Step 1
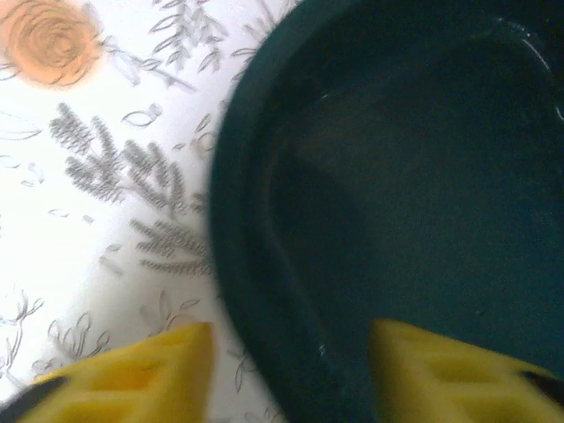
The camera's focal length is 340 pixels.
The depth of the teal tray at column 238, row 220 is 12.2 cm.
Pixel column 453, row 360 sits 7.1 cm from the camera.
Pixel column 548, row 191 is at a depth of 14.9 cm.
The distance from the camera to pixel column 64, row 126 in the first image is 11.0 cm.
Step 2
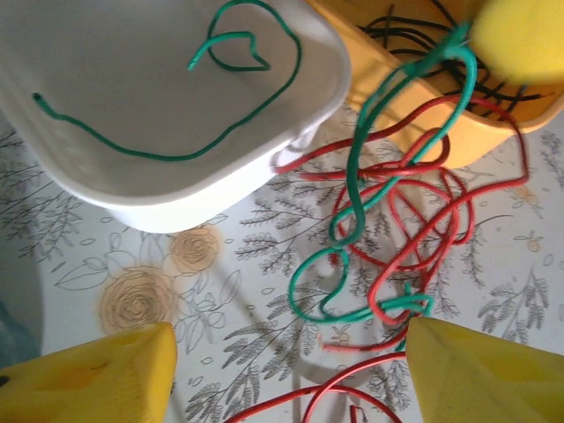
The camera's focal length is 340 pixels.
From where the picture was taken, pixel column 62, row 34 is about 24.5 cm away.
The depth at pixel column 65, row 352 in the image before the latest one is 11.6 cm.
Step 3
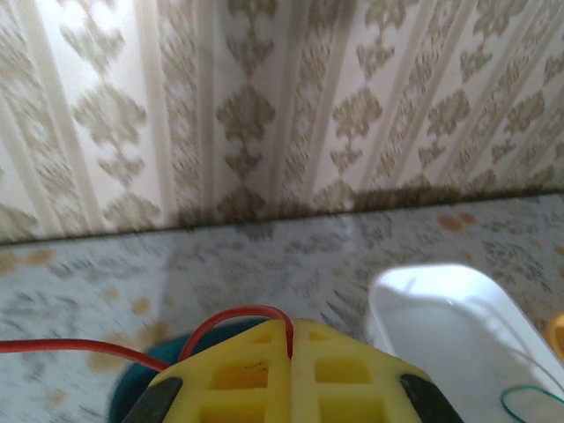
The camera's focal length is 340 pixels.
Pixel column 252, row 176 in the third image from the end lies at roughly 12.3 cm from the camera.
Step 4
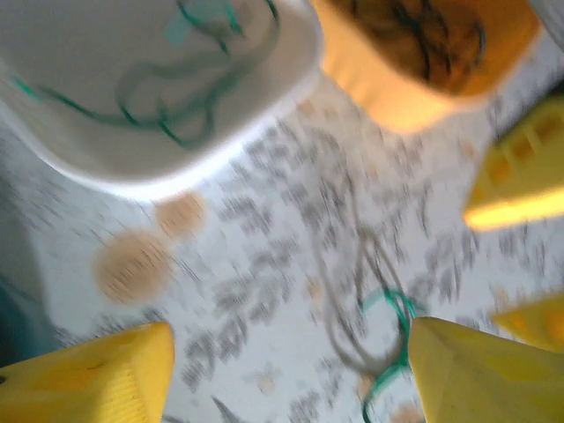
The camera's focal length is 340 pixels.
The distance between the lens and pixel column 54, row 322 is 18.3 cm.
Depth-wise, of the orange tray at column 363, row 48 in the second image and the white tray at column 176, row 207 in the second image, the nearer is the white tray.
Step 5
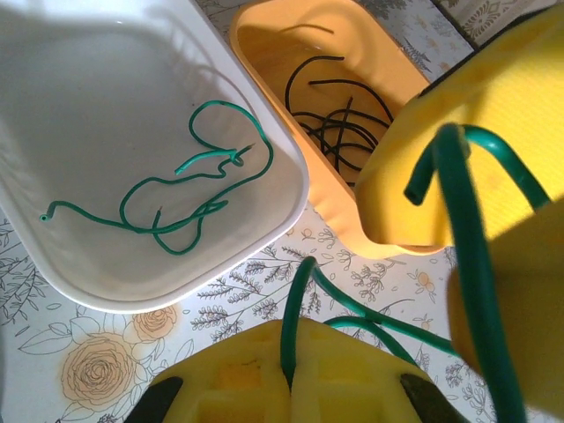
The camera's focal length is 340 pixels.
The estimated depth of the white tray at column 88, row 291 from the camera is 16.3 cm.
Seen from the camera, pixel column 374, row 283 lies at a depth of 29.5 cm.
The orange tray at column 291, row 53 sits 35.1 cm from the camera.
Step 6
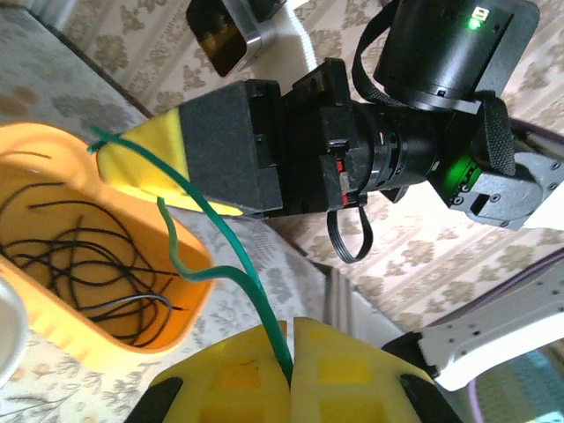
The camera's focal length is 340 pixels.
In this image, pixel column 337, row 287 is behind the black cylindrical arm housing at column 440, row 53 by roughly 53.2 cm.
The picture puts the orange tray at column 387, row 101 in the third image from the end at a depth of 23.0 cm.
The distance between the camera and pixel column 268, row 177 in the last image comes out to 15.8 cm.
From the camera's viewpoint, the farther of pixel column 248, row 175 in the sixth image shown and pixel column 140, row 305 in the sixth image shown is pixel column 140, row 305 in the sixth image shown.
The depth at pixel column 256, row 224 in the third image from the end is 22.4 cm.
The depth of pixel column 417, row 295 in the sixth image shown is 76.1 cm.
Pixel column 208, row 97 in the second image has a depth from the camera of 24.0 cm.
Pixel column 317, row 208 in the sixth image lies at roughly 15.0 cm from the camera.
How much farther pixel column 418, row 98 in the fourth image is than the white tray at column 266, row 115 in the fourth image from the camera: 3.8 cm.
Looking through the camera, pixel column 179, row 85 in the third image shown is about 34.7 cm away.
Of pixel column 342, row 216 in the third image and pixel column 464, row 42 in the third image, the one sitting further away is pixel column 342, row 216 in the third image.
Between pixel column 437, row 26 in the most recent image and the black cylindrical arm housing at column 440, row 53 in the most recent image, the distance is 1.3 cm.
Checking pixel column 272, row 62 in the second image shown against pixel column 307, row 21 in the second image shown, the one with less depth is pixel column 307, row 21 in the second image shown.
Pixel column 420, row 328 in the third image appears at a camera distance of 39.4 cm.
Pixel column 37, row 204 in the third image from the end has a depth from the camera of 19.5 cm.
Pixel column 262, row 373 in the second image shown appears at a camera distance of 17.6 cm.
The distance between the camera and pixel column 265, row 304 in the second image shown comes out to 19.1 cm.
